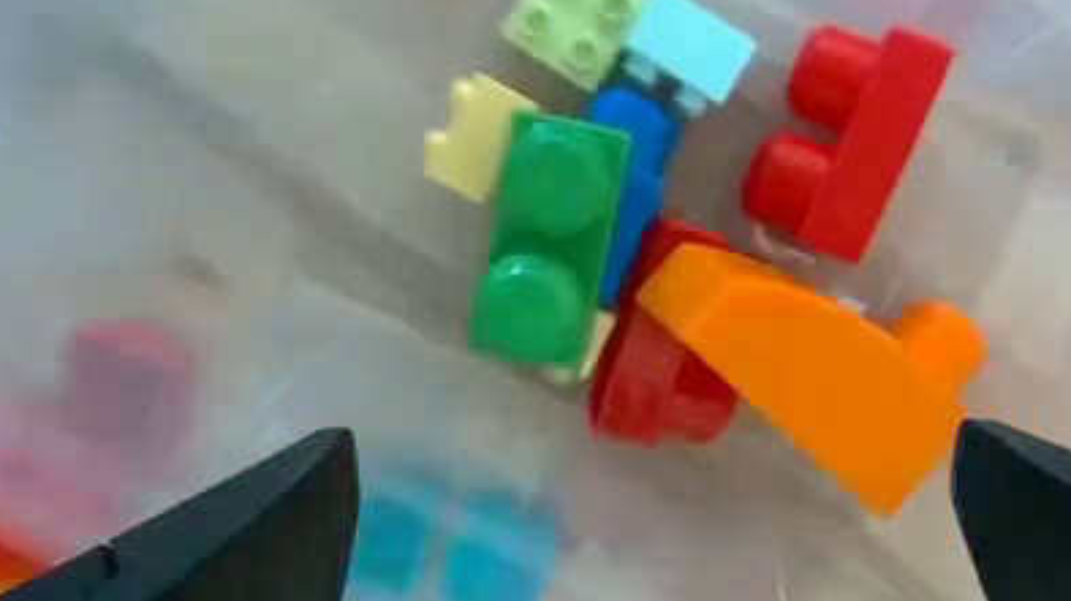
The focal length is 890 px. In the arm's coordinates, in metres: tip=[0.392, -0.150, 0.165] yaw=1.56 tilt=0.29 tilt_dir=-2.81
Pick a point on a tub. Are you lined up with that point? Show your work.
Tub: pixel (626, 518)
Going straight down, the gripper lands at: (681, 356)
Error right in the image: about -0.016 m
Error up in the image: about -0.057 m
Image right, in the arm's axes = (cos(yaw), sin(yaw)) = (cos(1.56), sin(1.56)) = (0.011, 1.000)
Image up, in the arm's axes = (-sin(yaw), cos(yaw)) = (-1.000, 0.011)
Move = error right * image right + error up * image up = -0.016 * (0.011, 1.000) + (-0.057) * (-1.000, 0.011) = (0.057, -0.017) m
Target = tip + move = (0.392, -0.150) + (0.057, -0.017) = (0.449, -0.167) m
Length of the move = sqrt(0.057^2 + (-0.017)^2) = 0.059 m
Lined up (within 0.02 m)? 0.059 >= 0.02, so no
